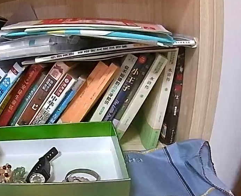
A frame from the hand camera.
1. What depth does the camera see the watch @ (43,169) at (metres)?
0.362 m
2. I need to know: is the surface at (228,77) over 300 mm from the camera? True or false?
true
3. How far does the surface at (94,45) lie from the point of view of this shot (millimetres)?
397 mm
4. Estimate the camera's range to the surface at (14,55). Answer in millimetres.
366 mm
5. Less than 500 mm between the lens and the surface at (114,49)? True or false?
true
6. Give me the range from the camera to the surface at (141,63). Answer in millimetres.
439 mm
